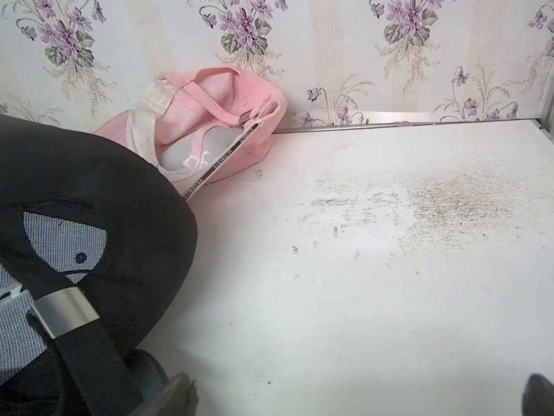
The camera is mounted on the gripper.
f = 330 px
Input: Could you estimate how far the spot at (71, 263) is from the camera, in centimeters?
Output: 19.4 cm
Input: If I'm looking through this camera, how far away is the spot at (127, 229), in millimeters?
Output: 208 mm
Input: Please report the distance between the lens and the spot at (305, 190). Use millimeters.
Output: 354 mm
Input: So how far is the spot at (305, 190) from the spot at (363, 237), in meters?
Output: 0.093 m
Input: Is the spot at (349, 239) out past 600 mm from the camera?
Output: no
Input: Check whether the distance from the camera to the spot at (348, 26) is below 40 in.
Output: yes
